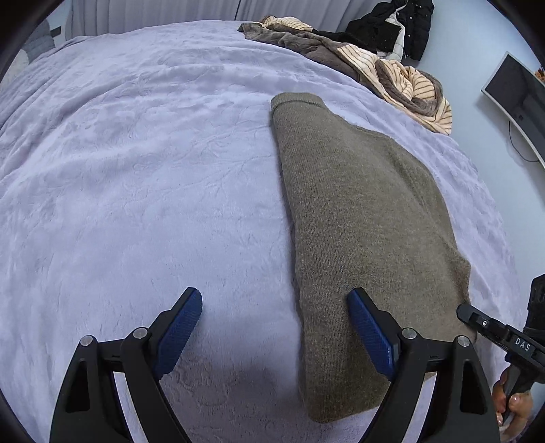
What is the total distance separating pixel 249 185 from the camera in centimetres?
18.7

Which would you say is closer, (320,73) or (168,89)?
(168,89)

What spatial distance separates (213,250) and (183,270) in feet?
0.091

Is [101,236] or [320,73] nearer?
[101,236]

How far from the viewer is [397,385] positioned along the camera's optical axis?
0.146 feet

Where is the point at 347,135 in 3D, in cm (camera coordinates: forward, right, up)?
(19.2, 7.5, 10.0)

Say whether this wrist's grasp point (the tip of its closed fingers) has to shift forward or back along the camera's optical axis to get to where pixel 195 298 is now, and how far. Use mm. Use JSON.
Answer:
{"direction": "back", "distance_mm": 21}

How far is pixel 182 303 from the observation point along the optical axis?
0.097m

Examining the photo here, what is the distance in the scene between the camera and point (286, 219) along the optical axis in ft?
0.587

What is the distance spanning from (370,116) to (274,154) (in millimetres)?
218

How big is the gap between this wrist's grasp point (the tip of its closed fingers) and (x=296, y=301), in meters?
0.028

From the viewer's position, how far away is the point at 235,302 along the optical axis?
137 mm

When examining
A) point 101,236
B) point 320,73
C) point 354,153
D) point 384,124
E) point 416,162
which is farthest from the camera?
point 320,73

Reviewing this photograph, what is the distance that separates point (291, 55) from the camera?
378 millimetres

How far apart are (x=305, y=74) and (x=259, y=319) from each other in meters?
0.453

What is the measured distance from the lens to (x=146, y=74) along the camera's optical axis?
0.724 feet

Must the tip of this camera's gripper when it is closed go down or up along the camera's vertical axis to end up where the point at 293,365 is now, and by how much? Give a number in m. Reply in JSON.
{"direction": "down", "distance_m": 0.052}

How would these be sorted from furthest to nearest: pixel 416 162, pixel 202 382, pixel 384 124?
1. pixel 384 124
2. pixel 416 162
3. pixel 202 382

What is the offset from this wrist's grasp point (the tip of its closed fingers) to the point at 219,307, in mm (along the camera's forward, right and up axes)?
(2, -37, -16)

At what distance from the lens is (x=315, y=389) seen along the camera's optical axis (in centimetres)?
10.2

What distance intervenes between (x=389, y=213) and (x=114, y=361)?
0.639 feet

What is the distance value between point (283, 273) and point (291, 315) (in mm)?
32

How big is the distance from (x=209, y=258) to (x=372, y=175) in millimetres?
151

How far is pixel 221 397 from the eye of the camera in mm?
99

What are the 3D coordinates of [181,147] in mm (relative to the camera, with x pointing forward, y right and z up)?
(191, -96, 88)

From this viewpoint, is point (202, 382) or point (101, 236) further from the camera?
point (101, 236)

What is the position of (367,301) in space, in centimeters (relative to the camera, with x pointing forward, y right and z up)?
(9.8, 4.8, -3.5)
